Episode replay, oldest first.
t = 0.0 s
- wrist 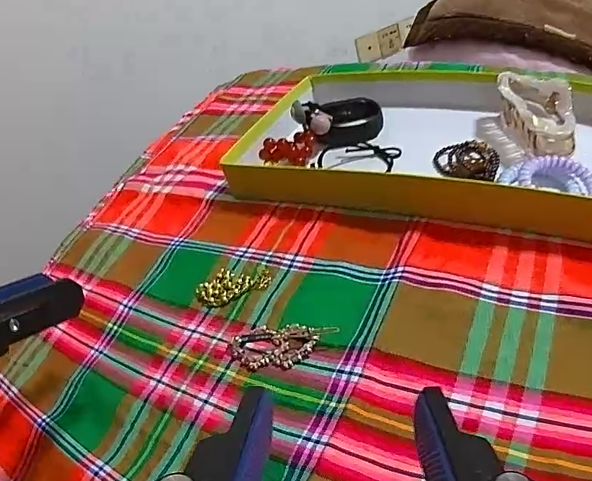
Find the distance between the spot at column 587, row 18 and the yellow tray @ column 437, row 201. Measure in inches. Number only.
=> 16.9
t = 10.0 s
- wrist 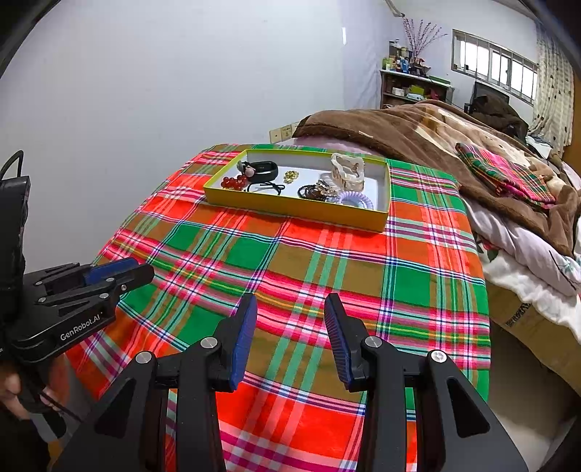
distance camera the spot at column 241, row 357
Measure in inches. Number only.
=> 3.1
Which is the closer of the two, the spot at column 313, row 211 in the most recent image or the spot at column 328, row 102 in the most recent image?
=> spot at column 313, row 211 in the most recent image
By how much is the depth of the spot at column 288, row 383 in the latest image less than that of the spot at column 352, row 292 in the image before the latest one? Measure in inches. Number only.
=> 3.0
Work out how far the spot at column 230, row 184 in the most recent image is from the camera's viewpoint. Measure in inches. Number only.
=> 13.8
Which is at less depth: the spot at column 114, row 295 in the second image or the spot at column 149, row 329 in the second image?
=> spot at column 114, row 295 in the second image
